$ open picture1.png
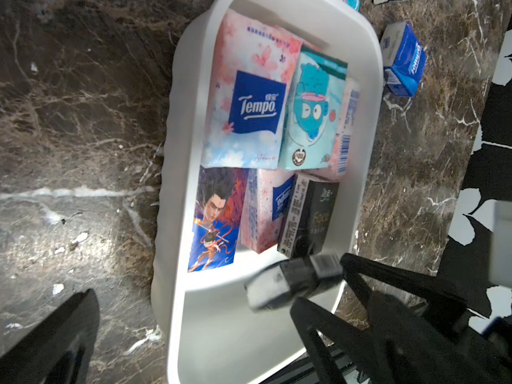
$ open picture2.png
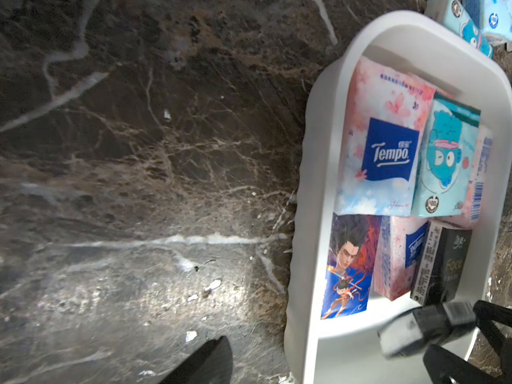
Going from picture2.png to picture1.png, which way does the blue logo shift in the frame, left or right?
left

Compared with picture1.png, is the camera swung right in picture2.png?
no

